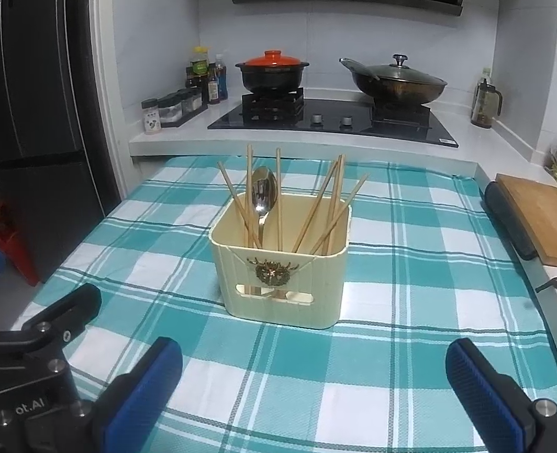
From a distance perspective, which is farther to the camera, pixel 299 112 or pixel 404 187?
pixel 299 112

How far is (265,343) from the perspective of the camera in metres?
0.38

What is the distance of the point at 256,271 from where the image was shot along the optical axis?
358 millimetres

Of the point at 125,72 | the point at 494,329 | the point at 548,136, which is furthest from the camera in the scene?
the point at 125,72

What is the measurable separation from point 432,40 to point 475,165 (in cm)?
66.8

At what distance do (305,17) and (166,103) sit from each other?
2.142ft

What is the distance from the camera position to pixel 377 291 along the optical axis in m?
0.44

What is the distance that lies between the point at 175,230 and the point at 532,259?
0.64 m

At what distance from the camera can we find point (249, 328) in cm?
40.1

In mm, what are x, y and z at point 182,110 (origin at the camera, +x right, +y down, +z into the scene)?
(-339, -401, 1032)

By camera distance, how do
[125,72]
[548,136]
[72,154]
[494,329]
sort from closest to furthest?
[494,329] < [548,136] < [125,72] < [72,154]

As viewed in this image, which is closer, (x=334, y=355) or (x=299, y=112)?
(x=334, y=355)

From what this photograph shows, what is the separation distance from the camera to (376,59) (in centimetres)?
112.8

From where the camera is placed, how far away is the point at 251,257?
0.35m

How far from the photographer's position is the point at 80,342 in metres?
0.38

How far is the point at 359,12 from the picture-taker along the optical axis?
3.393 ft

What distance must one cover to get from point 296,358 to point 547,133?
920 mm

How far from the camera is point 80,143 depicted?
0.89 m

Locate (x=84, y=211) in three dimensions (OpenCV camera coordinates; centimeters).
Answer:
(-73.3, -6.4, 105.2)

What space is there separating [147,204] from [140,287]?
0.27m

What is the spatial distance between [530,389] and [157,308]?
1.716 ft

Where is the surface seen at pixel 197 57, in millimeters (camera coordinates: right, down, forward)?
(-356, -712, 1200)

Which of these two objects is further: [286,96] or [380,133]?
[286,96]
